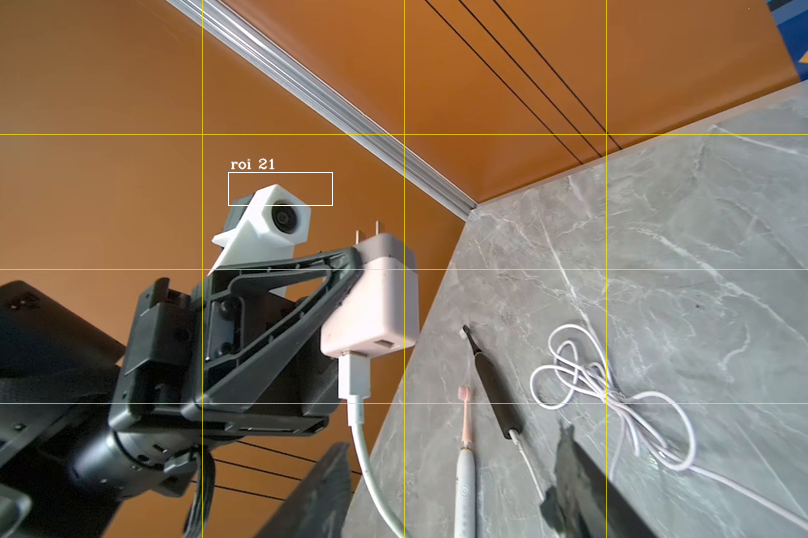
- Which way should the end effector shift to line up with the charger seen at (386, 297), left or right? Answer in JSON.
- {"result": "left"}
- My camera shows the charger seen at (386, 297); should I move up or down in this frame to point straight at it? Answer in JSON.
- {"result": "up"}
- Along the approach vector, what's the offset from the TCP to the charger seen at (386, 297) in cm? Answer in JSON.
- {"result_cm": 5.6}
